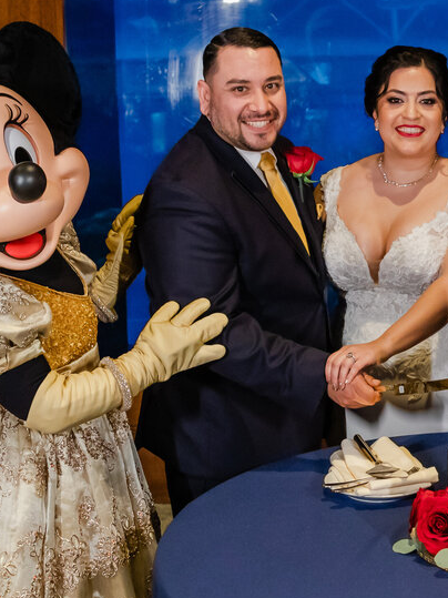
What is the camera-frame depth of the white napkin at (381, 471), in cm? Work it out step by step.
Edge pixels: (330, 463), (438, 474)
Physical span across the view ≈ 20.2 cm
Span in pixels = √((438 − 330)² + (474 − 463)²) = 109 px
Focal length ≈ 1070 px
Depth = focal length × physical span / span in pixels = 1070 × 20.2 / 109 = 198.3 cm
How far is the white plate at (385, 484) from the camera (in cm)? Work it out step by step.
Edge pixels: (330, 462), (438, 481)
Physical span across the view ≈ 19.9 cm
Span in pixels = √((438 − 330)² + (481 − 462)²) = 110 px
Depth = focal length × physical span / span in pixels = 1070 × 19.9 / 110 = 193.6 cm
